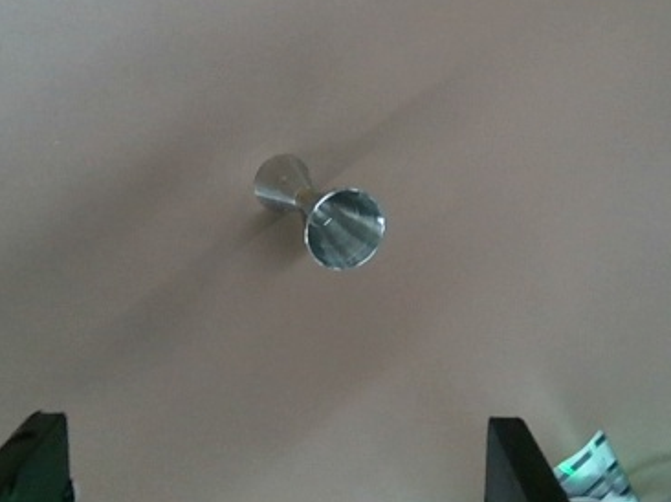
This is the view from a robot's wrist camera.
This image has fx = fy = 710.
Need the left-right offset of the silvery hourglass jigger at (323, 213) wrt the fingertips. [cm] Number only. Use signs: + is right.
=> +0.9
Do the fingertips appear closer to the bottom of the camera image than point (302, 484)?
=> no
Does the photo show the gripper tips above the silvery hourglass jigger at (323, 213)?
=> no
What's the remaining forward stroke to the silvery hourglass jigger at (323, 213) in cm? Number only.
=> 24.1
